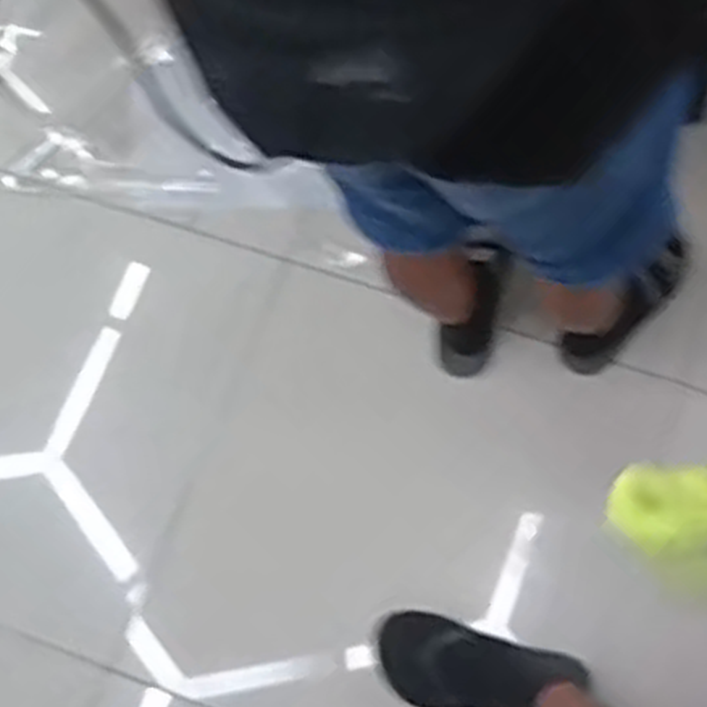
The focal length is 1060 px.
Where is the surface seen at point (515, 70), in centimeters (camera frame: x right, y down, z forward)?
(9.0, -15.9, 57.8)

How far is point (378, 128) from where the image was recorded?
63.0 centimetres

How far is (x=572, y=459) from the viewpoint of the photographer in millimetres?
1568

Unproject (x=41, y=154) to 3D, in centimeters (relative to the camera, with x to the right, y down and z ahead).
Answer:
(-48.5, -32.0, 175.3)

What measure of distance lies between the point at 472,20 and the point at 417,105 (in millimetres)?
57

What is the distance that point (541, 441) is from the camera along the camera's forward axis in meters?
1.588

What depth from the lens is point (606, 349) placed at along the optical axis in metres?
1.470

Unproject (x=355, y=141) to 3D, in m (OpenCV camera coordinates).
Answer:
(0.002, -0.131, 0.651)

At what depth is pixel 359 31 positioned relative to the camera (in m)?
0.582

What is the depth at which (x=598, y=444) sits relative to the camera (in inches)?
59.67

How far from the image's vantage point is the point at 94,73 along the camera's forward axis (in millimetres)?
1730

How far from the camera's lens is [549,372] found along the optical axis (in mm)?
1491

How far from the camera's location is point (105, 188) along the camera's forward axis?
1716 mm
